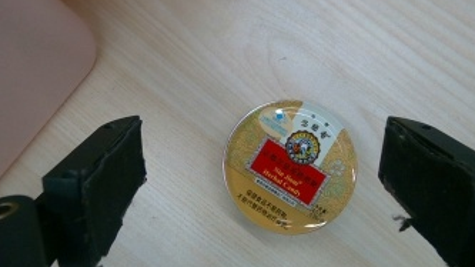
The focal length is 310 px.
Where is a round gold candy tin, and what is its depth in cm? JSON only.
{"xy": [290, 157], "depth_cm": 16.2}
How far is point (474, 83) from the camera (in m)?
0.190
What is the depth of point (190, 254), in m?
0.180
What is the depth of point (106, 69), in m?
0.188
